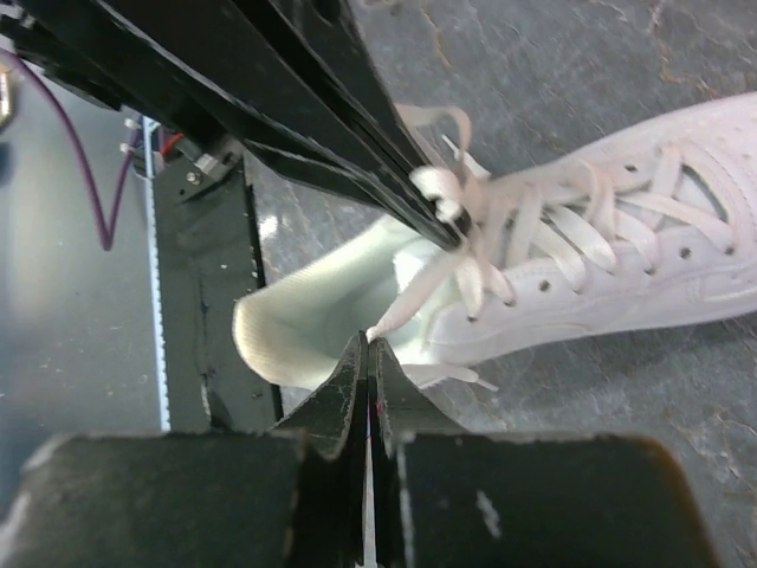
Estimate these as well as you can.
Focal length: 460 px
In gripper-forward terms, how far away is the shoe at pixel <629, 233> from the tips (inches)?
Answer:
1.5 in
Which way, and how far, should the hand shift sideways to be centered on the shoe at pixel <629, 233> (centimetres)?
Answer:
9.1 cm right
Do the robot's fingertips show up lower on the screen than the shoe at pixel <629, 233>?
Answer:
yes
